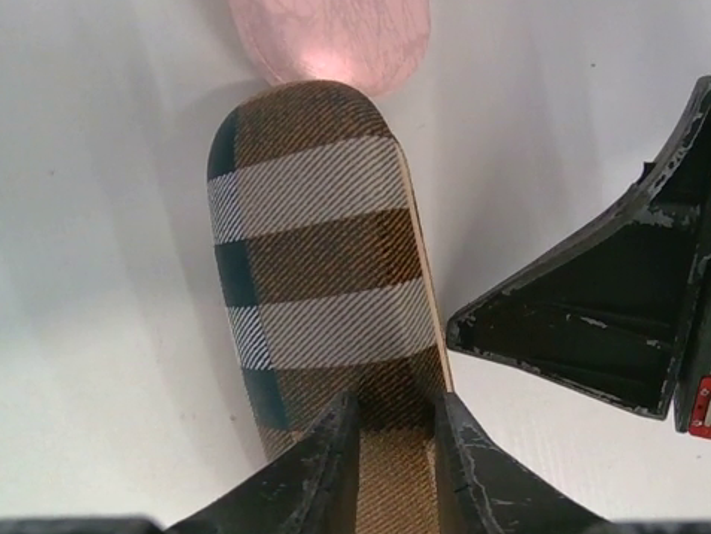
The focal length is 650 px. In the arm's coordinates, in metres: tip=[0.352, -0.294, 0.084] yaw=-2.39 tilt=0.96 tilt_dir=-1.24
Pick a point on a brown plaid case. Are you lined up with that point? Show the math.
Brown plaid case: at (309, 191)
Spot straight below the gripper: (395, 406)
Gap right in the picture ≈ -0.019 m
Gap up in the picture ≈ 0.049 m
Picture right, in the arm's axes = (cos(yaw), sin(yaw)) = (cos(-2.39), sin(-2.39)) = (-0.731, -0.683)
Picture up, in the arm's axes = (-sin(yaw), cos(yaw)) = (0.683, -0.731)
Move = gap right × picture right + gap up × picture up = -0.019 × (-0.731, -0.683) + 0.049 × (0.683, -0.731) = (0.047, -0.023) m
New position = tip + move = (0.352, -0.294) + (0.047, -0.023) = (0.399, -0.317) m
Length of the move = √(0.047² + (-0.023)²) = 0.052 m
Lined up (within 0.02 m)? 0.052 ≥ 0.02, so no
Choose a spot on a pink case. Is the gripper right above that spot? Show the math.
Pink case: at (331, 21)
Spot straight below the gripper: (395, 406)
Gap right in the picture ≈ 0.002 m
Gap up in the picture ≈ 0.103 m
Picture right, in the arm's axes = (cos(yaw), sin(yaw)) = (cos(-2.39), sin(-2.39)) = (-0.731, -0.683)
Picture up, in the arm's axes = (-sin(yaw), cos(yaw)) = (0.683, -0.731)
Move = gap right × picture right + gap up × picture up = 0.002 × (-0.731, -0.683) + 0.103 × (0.683, -0.731) = (0.069, -0.077) m
New position = tip + move = (0.352, -0.294) + (0.069, -0.077) = (0.421, -0.371) m
Length of the move = √(0.069² + (-0.077)²) = 0.103 m
Lined up (within 0.02 m)? 0.103 ≥ 0.02, so no
